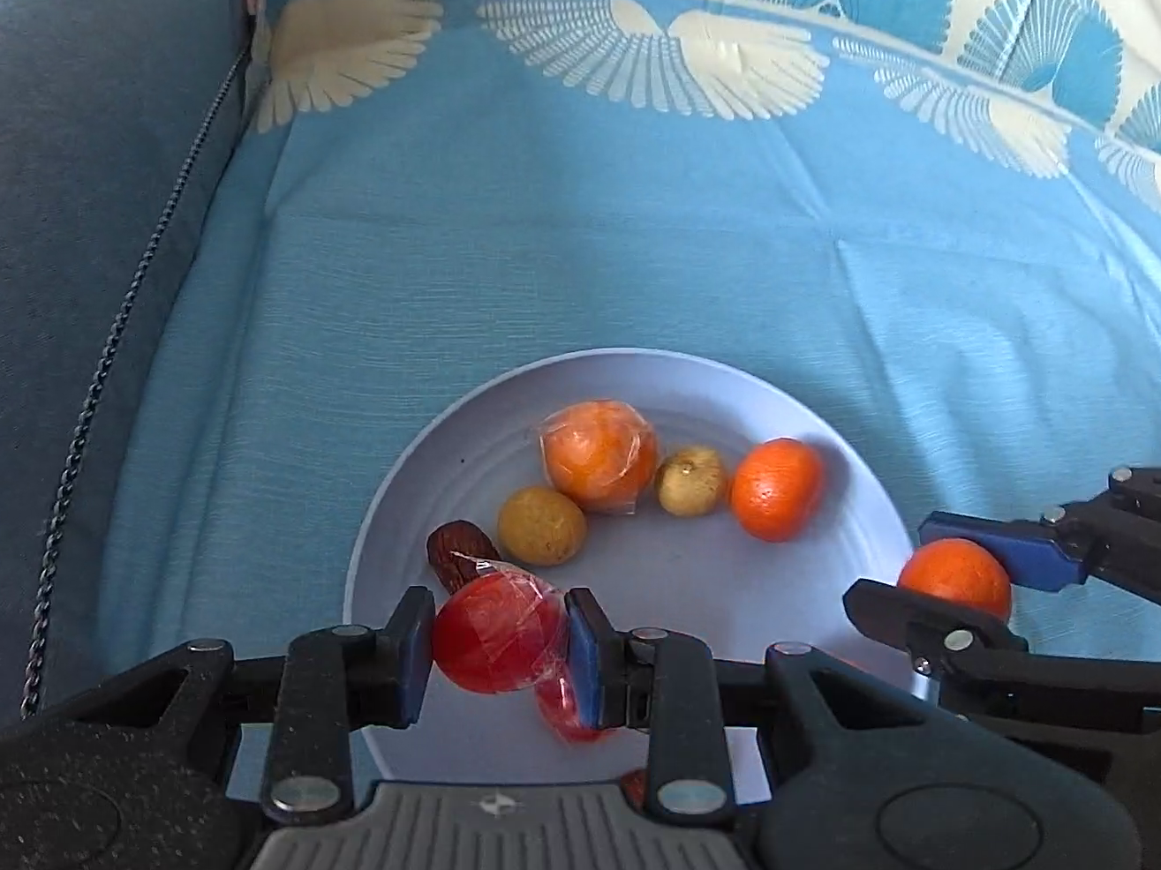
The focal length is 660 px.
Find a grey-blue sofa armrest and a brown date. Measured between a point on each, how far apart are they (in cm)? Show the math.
Grey-blue sofa armrest: at (11, 279), depth: about 16.9 cm
Brown date: at (461, 550), depth: about 20.4 cm
Gap in the image plane: about 17.5 cm
Depth gap = 20.4 - 16.9 = 3.5 cm
Distance = sqrt(gap in the image plane^2 + depth gap^2) = sqrt(17.5^2 + 3.5^2) = 17.8 cm
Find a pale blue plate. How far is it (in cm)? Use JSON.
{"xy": [699, 579], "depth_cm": 21.6}
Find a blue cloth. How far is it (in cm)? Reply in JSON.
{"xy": [611, 226], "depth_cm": 30.9}
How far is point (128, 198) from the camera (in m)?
0.24
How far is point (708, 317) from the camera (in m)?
0.28
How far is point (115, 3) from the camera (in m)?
0.23
